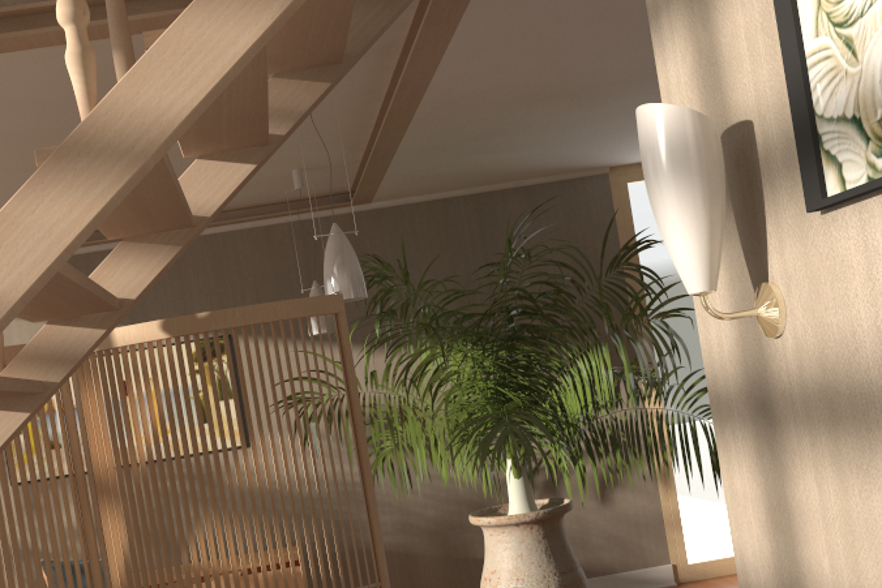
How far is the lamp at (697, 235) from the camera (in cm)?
164.2
